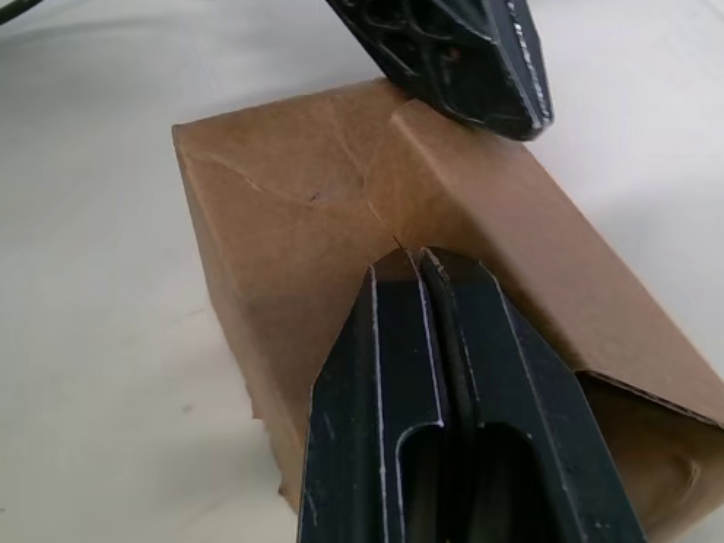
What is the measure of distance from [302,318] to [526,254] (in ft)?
0.130

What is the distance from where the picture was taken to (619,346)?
0.290ft

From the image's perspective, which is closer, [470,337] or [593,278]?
[470,337]

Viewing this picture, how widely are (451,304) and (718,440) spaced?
4.6 cm

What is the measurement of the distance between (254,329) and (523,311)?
44 mm

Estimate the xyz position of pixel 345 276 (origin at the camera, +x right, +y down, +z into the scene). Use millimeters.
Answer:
(-3, 1, 104)

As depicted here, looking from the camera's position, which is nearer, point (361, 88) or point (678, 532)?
point (678, 532)

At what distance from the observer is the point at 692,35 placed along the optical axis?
260 mm

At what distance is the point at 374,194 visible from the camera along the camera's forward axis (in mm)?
113

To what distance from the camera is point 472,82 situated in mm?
107

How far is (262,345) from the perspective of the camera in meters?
0.096

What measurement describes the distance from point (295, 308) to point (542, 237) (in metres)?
0.046

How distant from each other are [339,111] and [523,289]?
0.056 meters

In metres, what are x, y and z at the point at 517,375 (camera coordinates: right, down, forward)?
(0.018, 0.012, 0.066)

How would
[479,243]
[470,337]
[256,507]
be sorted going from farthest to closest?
[256,507]
[479,243]
[470,337]

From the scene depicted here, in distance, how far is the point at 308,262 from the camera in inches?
4.14

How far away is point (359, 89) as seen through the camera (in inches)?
4.89

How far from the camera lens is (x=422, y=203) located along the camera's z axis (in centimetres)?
10.6

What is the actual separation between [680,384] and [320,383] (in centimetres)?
5.7

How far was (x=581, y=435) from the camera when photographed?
0.061 m

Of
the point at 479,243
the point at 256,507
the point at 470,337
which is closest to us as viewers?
the point at 470,337

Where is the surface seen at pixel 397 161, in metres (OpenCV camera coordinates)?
(0.007, -0.021, 0.110)
